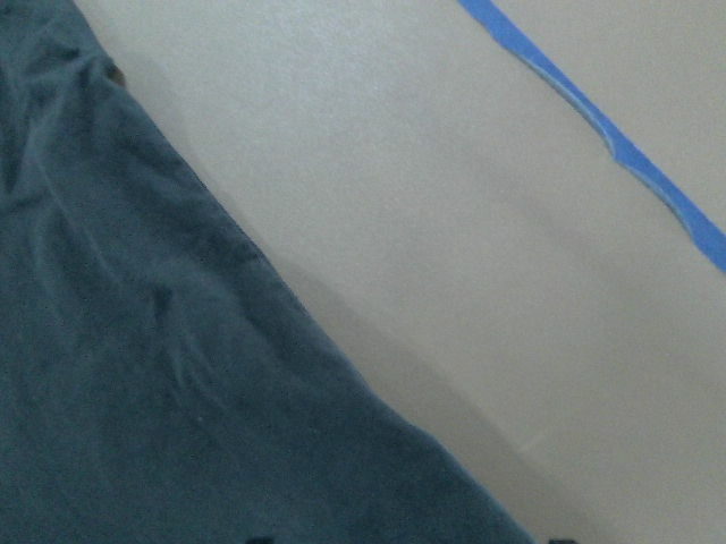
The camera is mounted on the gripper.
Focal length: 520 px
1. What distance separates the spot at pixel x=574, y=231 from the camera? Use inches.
Looks like 7.8 inches.
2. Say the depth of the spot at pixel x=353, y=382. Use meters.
Somewhere near 0.199 meters.
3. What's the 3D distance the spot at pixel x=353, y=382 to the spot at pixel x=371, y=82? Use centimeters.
Roughly 12.4 centimeters in a straight line.
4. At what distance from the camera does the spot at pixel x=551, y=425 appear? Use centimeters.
Roughly 19.1 centimeters from the viewpoint.
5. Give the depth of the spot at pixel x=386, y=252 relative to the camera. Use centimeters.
The spot at pixel x=386, y=252 sits about 21.1 centimeters away.
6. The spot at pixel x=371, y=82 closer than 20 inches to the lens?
yes
